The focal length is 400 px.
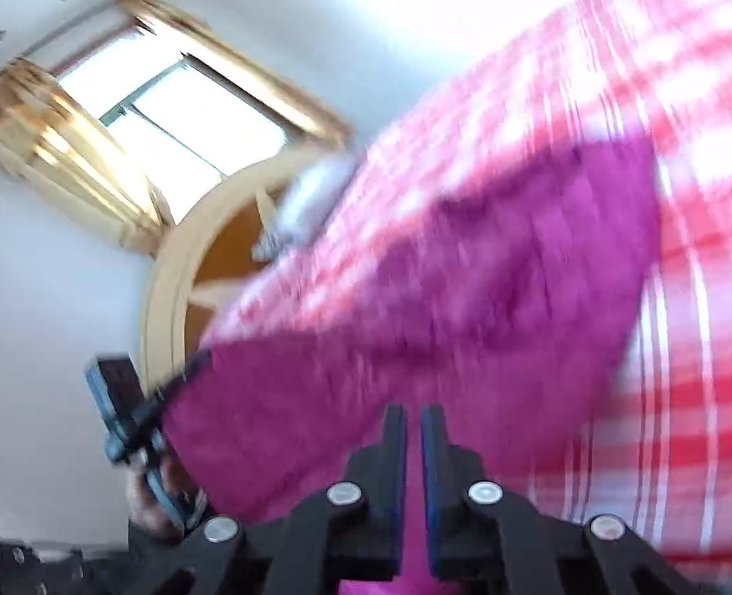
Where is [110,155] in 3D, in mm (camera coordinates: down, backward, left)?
(-625, -1394, 1129)

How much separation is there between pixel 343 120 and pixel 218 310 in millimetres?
1303

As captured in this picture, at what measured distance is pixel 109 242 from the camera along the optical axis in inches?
54.37

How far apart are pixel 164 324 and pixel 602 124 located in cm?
150.6

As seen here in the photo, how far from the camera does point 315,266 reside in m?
1.297

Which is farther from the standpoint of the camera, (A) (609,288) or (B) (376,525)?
(A) (609,288)

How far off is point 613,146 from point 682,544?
1.267 ft

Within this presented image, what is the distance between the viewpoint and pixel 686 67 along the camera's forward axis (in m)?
0.319

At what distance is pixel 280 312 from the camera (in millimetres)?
1194

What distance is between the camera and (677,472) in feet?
0.530

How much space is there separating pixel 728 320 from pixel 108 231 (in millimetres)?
1789

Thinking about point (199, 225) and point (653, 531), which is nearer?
point (653, 531)

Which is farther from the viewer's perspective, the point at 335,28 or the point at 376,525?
the point at 335,28

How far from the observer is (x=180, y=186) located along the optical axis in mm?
1759

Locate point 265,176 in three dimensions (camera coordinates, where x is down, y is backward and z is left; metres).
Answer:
(-0.595, -1.858, 0.501)

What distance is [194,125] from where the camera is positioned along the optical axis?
188.9 centimetres

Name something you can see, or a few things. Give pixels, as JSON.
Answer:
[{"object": "jacket", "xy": [451, 289]}]

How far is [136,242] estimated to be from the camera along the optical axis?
1.438 m
